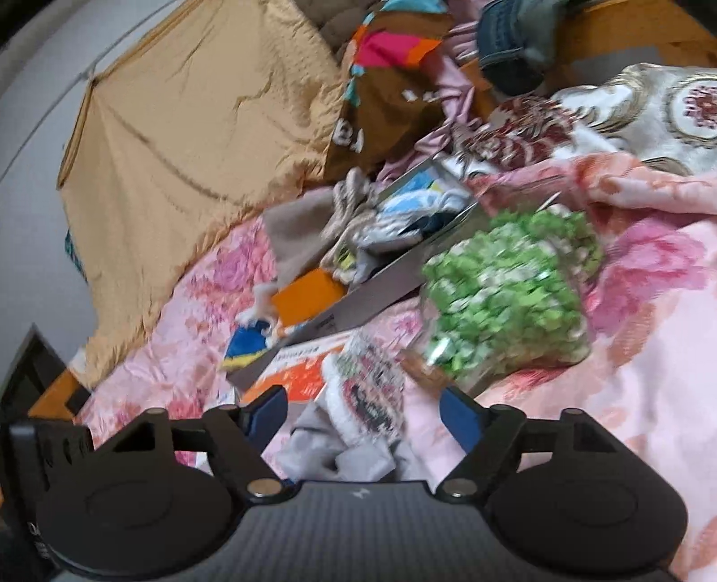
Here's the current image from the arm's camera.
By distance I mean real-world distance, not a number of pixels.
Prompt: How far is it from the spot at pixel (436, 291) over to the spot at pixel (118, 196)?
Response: The distance is about 121.4 cm.

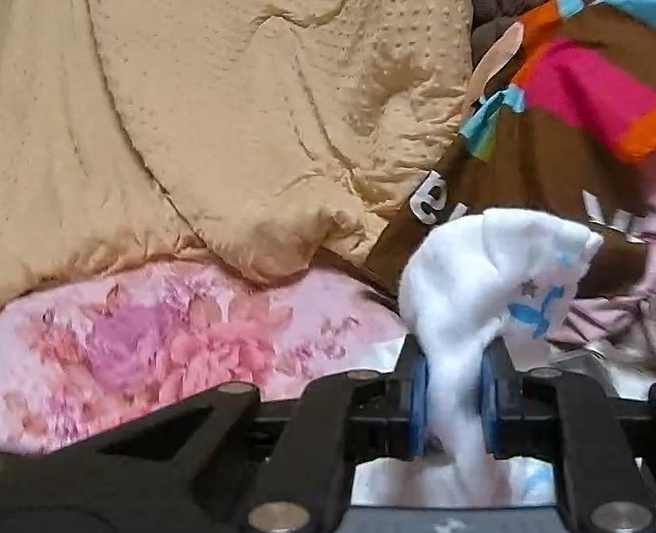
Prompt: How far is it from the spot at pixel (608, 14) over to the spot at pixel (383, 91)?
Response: The distance is about 34.9 cm.

